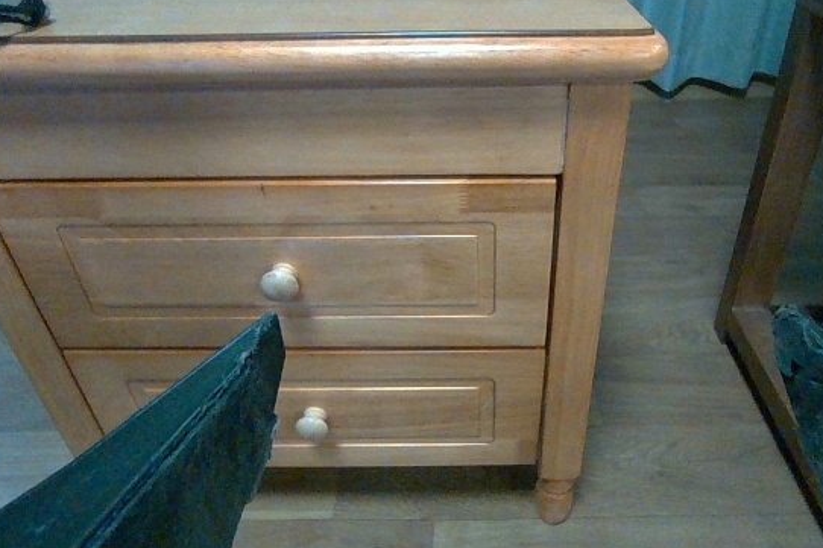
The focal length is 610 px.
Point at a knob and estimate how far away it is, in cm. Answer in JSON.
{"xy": [312, 425], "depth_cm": 49.8}
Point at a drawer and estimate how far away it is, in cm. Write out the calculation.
Pixel: (143, 263)
Edge pixels: (21, 267), (551, 262)
Size in the image = √((551 - 21)² + (267 - 262)²) = 530 px
True size ≈ 37.9 cm
Distance = focal length × true size / size in the image = 610 × 37.9 / 530 = 43.6 cm
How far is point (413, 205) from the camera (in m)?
0.404
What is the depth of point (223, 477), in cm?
7.9
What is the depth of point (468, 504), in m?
0.637
